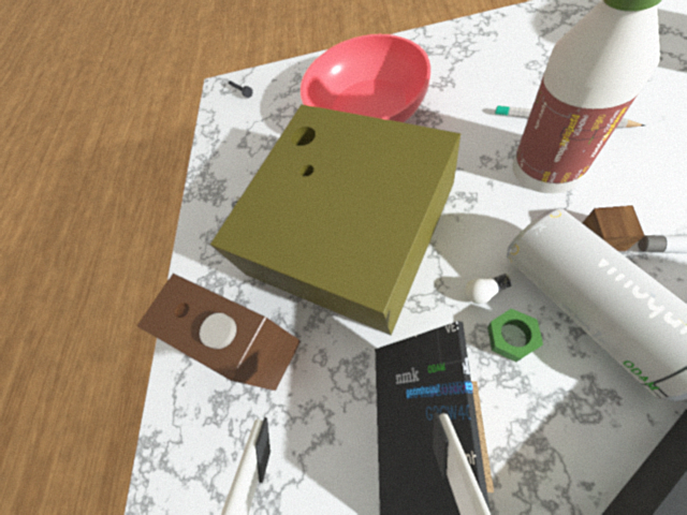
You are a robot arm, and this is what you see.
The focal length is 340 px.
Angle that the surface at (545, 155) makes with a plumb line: 0 degrees
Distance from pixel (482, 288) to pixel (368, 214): 10.5 cm
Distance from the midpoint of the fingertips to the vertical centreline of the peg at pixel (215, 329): 11.5 cm
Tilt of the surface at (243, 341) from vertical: 89 degrees
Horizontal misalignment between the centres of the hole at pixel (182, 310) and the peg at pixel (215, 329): 3.7 cm
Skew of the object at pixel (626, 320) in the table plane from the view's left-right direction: 57 degrees
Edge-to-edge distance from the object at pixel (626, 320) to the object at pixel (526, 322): 1.8 cm
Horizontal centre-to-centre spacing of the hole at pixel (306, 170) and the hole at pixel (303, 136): 4.1 cm
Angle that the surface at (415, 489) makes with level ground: 53 degrees
